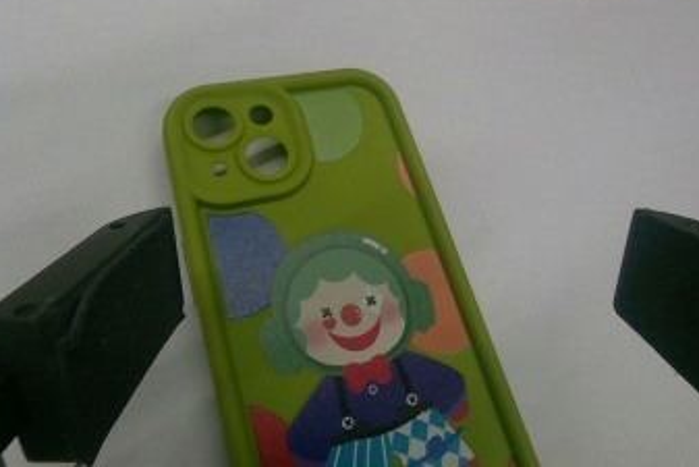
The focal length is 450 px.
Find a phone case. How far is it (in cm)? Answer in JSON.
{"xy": [361, 380], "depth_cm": 11.8}
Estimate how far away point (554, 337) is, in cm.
14.5
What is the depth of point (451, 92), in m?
0.173
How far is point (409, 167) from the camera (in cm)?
14.6
